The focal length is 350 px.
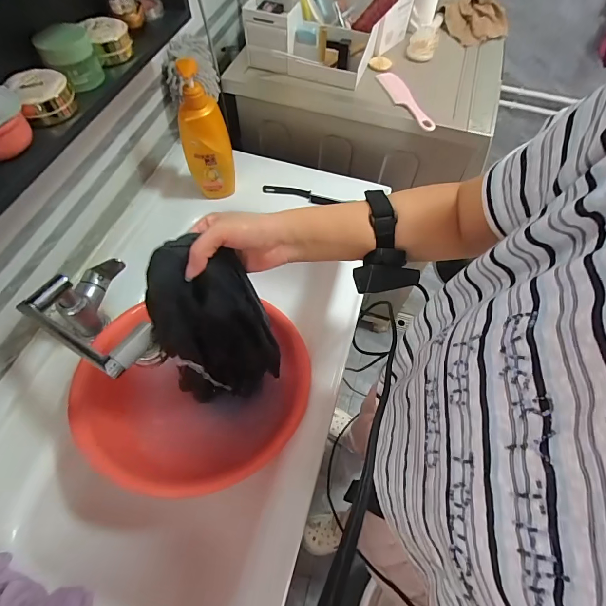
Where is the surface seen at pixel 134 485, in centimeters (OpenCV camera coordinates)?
(-21.6, 23.4, 44.5)

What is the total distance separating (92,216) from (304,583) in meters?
1.28

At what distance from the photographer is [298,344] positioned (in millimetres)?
628

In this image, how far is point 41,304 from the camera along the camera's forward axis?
0.46 meters

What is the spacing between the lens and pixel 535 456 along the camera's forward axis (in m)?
0.18

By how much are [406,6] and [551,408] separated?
3.077 feet

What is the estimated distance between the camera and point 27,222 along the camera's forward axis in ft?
1.75

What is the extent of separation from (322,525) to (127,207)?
1137 mm

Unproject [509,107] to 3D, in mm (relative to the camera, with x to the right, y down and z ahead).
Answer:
(1141, -1079, 1917)

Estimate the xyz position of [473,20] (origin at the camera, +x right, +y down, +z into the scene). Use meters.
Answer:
(0.435, -0.723, 0.888)

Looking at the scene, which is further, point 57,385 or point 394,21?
point 394,21

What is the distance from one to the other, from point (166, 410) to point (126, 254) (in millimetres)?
339

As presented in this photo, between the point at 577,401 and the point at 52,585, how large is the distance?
637 millimetres

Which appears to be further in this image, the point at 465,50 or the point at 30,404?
the point at 465,50

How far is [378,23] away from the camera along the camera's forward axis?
692mm

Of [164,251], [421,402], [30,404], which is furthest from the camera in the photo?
[30,404]

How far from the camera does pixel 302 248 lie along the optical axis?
372mm

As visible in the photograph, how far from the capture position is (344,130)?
2.589ft

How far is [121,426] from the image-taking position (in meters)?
0.55

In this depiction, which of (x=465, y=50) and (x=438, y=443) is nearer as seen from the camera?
(x=438, y=443)

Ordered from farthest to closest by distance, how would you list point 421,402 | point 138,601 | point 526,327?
point 138,601
point 421,402
point 526,327

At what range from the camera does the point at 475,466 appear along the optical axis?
0.21 metres

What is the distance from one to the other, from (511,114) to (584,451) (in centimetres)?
233.4
